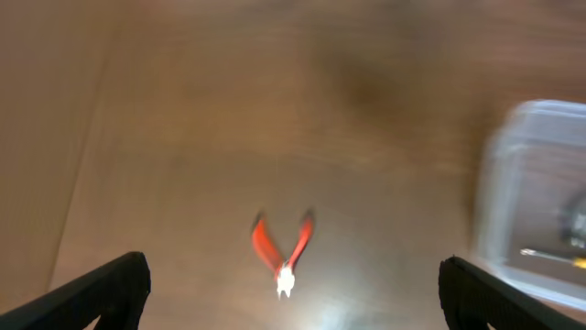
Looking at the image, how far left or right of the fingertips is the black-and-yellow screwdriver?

31.3 centimeters to the right

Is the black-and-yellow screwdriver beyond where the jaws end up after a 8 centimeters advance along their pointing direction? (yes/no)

Yes

